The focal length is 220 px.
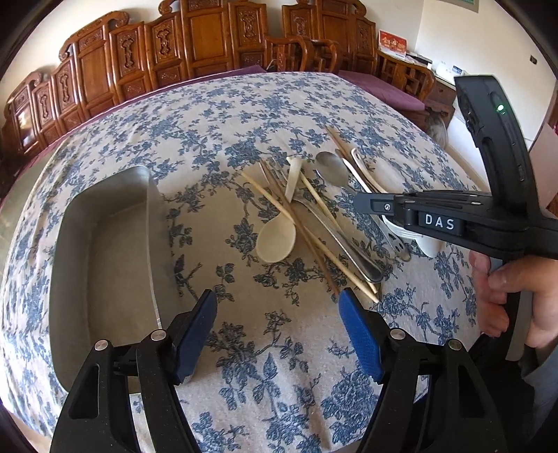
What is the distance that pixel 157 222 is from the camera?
0.168 meters

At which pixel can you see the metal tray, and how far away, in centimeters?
[105, 244], 18.8 centimeters

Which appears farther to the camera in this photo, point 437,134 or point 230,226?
point 437,134

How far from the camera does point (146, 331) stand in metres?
0.146

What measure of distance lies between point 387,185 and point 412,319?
0.173m

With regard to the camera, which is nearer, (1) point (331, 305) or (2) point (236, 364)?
(2) point (236, 364)

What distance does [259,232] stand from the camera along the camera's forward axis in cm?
20.6

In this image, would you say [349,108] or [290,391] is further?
[349,108]

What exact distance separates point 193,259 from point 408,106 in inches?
46.73

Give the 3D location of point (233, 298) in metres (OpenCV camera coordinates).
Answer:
(-0.038, 0.050, 0.170)

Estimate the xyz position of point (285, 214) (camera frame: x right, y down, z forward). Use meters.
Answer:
(0.006, -0.022, 0.216)

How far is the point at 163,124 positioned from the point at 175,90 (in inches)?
9.86

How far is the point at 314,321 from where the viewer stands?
16.1 centimetres

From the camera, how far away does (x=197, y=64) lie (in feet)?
2.786

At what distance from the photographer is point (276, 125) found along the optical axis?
0.324 metres

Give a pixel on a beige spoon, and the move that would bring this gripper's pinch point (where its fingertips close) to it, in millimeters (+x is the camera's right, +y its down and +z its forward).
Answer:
(276,240), offset (-2, -31, 69)

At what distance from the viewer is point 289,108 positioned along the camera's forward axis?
1.211ft

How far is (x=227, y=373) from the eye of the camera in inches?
5.33

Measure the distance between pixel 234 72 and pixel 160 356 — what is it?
1259mm
